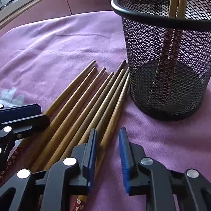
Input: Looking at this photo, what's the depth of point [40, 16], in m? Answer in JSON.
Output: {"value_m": 0.664}
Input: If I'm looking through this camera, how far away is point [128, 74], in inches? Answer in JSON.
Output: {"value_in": 6.5}
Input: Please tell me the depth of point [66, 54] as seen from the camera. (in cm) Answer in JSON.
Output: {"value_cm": 22.0}
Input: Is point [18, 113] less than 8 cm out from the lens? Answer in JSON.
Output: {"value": false}
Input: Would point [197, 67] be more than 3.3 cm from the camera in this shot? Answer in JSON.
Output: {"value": true}
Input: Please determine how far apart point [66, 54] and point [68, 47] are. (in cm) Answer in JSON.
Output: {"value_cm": 2.1}
